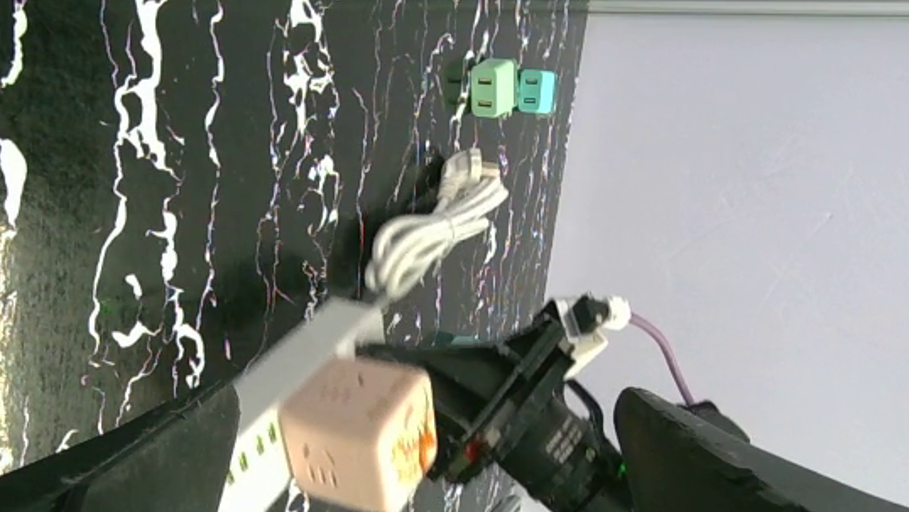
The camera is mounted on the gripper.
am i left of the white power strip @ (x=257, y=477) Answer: no
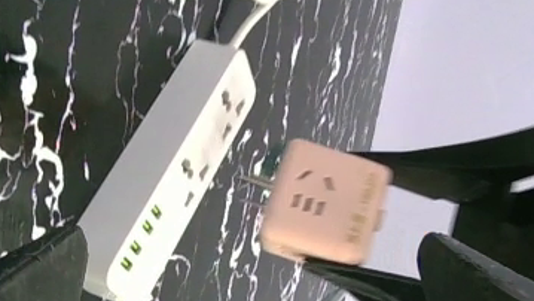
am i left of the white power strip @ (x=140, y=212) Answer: no
